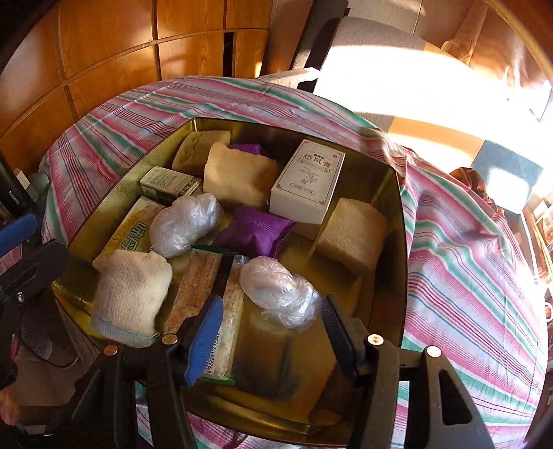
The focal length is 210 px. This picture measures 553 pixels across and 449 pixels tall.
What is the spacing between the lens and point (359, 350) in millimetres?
68

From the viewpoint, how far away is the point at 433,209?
0.266 meters

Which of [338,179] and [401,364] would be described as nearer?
[401,364]

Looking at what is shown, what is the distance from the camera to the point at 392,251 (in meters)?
0.174

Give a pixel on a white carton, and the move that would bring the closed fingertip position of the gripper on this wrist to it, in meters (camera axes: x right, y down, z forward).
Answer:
(308, 180), offset (0.032, -0.093, 0.058)

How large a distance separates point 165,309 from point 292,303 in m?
0.106

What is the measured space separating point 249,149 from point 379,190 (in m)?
0.169

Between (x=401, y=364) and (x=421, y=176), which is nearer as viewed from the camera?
(x=401, y=364)

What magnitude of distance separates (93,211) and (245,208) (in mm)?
152

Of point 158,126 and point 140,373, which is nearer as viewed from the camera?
point 140,373

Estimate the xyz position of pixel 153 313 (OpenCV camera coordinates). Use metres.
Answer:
(-0.088, 0.054, 0.134)

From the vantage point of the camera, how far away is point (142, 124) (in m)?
0.333

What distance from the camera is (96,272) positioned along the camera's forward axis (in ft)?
0.530

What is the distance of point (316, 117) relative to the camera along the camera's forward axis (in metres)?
0.363

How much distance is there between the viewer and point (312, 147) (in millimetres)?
215

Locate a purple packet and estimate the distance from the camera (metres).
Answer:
(256,231), 0.174 metres

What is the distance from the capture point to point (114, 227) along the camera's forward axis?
0.181 m

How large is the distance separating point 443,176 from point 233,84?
0.556 m

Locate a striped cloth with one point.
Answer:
(467, 276)

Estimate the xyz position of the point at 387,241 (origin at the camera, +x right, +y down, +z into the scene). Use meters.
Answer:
(0.116, 0.000, 0.191)

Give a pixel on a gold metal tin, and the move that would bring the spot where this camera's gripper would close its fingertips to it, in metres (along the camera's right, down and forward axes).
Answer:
(397, 214), offset (0.123, -0.063, 0.053)
